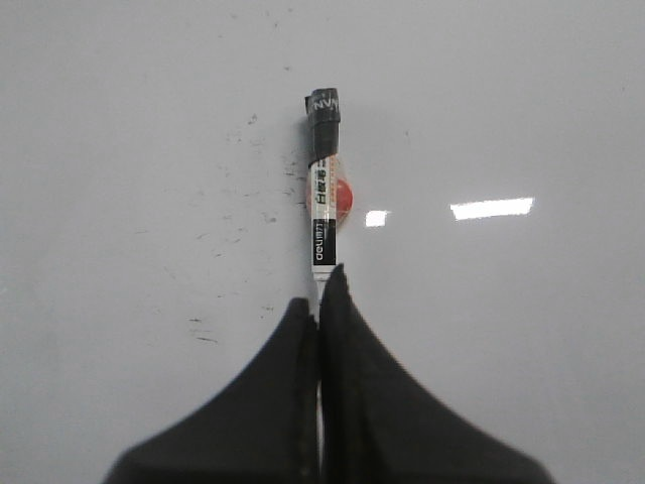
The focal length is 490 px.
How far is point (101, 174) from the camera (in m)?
0.344
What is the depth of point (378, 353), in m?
0.094
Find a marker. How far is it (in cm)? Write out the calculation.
Location: (324, 111)
Edges: (308, 194), (336, 194)
Size in the image = 336 − 308 = 28 px
Actual size ≈ 1.7 cm
Depth = focal length × actual size / size in the image = 490 × 1.7 / 28 = 29.8 cm
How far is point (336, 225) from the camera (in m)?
0.320
